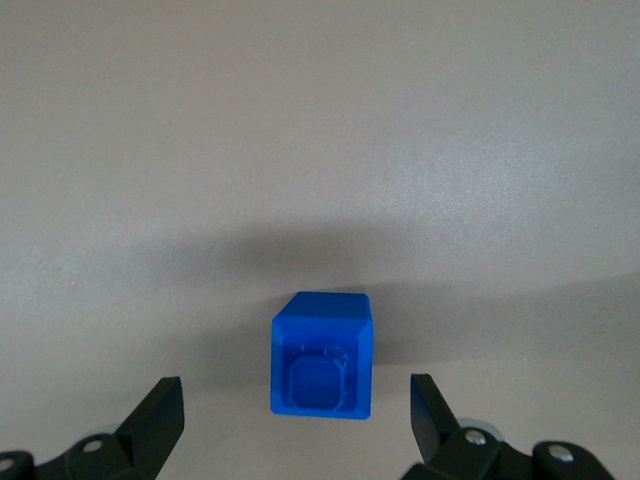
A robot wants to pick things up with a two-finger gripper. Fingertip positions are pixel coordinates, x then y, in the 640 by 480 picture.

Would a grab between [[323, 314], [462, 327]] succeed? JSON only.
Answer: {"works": false, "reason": "finger_hits_object"}

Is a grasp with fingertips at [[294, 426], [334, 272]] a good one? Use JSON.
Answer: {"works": true}

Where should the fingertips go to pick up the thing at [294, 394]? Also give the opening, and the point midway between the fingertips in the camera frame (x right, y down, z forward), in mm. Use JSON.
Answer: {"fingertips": [[259, 346], [393, 356]], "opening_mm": 69, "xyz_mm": [0, 57, 198]}

